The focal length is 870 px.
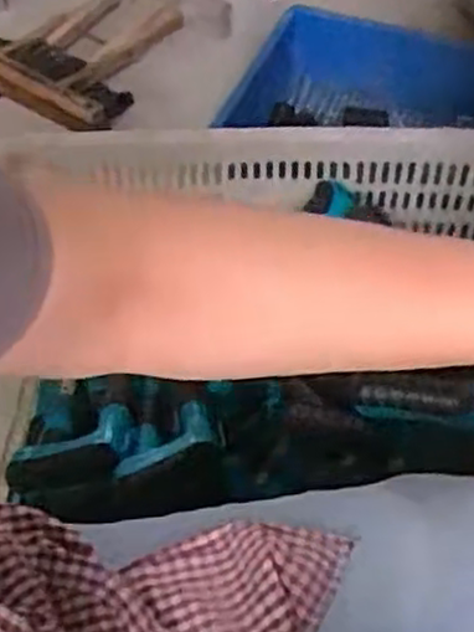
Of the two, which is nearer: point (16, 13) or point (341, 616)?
point (341, 616)

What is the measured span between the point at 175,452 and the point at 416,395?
0.239 m

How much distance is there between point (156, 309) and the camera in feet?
1.165

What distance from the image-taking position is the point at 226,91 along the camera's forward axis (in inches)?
52.96

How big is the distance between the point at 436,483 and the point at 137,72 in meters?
0.984

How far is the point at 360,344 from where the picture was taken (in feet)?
1.226

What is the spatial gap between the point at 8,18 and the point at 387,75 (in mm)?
655

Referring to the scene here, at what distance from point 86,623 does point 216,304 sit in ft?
0.641

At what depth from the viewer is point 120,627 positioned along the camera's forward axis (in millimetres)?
457

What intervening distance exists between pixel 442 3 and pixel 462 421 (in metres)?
1.040

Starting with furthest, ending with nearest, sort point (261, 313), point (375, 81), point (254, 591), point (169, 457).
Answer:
1. point (375, 81)
2. point (169, 457)
3. point (254, 591)
4. point (261, 313)

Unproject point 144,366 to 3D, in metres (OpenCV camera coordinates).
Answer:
(-0.040, 0.022, 0.381)

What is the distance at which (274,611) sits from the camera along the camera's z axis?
0.460 meters

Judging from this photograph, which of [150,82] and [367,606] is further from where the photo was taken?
[150,82]

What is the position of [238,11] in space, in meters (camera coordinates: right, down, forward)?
(0.004, -0.546, 1.526)

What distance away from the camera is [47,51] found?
1362 millimetres

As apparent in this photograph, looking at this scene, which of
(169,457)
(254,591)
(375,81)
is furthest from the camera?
(375,81)

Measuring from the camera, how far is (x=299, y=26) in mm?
1256

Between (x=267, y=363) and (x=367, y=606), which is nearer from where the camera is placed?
(x=267, y=363)

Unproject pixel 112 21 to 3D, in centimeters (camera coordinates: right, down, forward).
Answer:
(-20.6, -48.6, 139.6)

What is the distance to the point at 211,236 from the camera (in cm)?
34.8

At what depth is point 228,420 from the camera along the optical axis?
89.4cm

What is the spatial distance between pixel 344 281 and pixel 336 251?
0.013 metres
